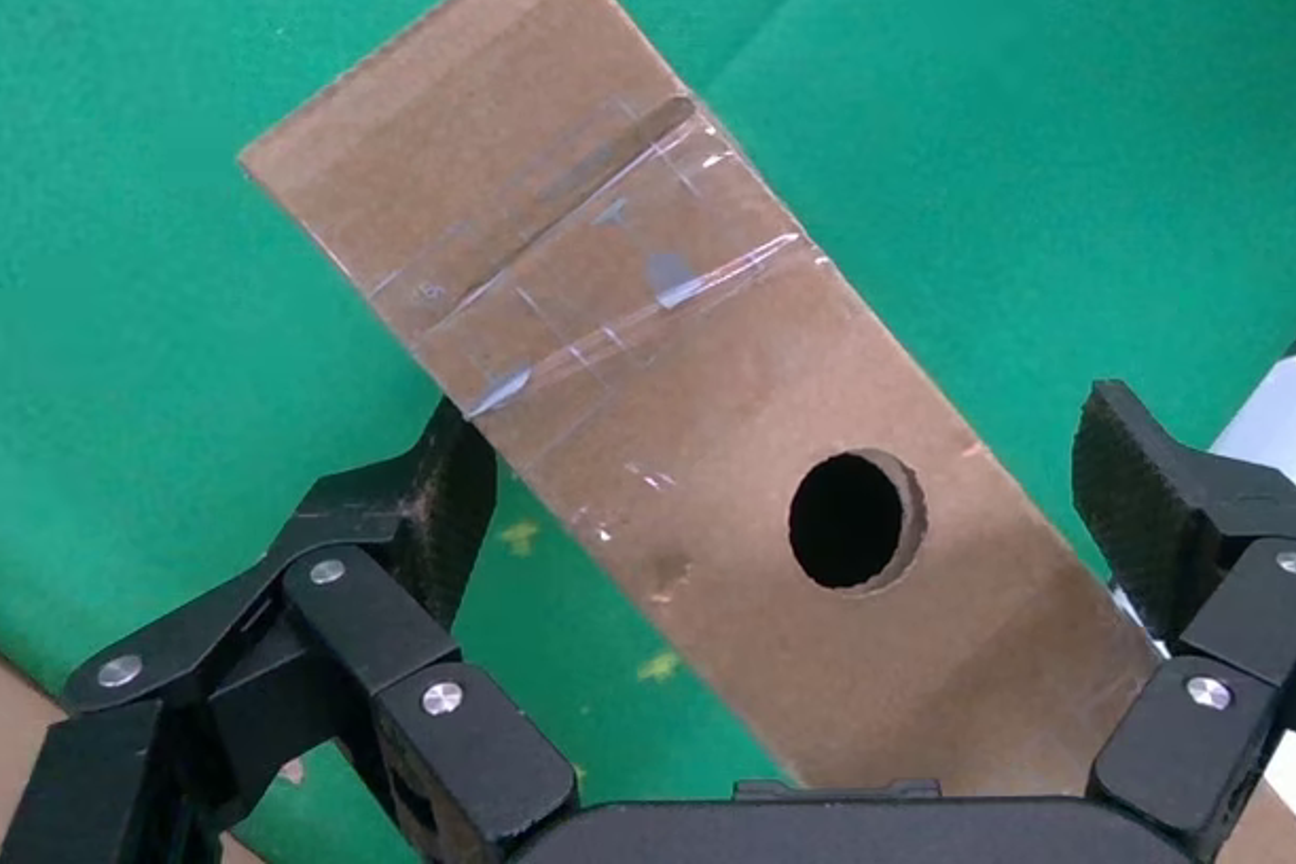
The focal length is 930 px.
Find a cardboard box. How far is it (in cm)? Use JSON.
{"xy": [568, 244], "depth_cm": 13.2}
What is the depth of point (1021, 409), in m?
0.393
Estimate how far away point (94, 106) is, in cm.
32.3
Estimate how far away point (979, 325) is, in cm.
38.8
